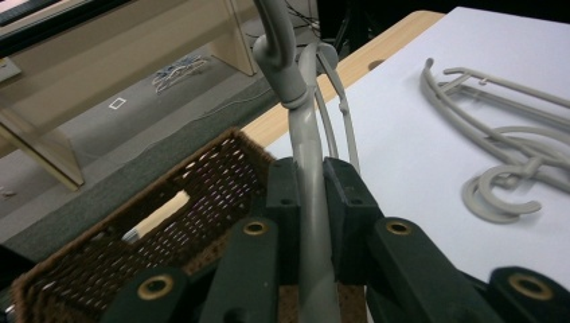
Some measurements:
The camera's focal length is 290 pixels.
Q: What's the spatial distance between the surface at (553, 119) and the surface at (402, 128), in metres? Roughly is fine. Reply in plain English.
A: A straight line from the surface at (553, 119) to the surface at (402, 128) would be 0.19m long.
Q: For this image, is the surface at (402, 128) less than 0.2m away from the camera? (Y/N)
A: N.
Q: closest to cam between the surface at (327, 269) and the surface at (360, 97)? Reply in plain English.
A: Out of the surface at (327, 269) and the surface at (360, 97), closest to the camera is the surface at (327, 269).
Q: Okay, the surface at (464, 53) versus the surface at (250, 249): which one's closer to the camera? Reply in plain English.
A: Checking the surface at (464, 53) against the surface at (250, 249), the one with less depth is the surface at (250, 249).
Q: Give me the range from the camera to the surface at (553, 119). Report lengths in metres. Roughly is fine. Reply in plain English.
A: The scene depth at the surface at (553, 119) is 0.40m.
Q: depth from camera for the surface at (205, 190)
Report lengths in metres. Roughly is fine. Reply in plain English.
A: Looking through the camera, the surface at (205, 190) is about 0.35m away.
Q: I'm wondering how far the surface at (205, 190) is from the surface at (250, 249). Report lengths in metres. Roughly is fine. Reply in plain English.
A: The surface at (205, 190) lies at a distance from the surface at (250, 249) of about 0.30m.
